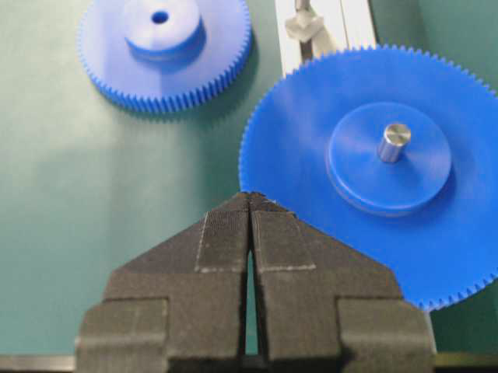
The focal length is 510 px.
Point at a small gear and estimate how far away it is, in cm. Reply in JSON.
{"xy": [156, 56], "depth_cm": 32.6}
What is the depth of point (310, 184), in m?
0.25
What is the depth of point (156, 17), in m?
0.34
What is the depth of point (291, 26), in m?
0.32
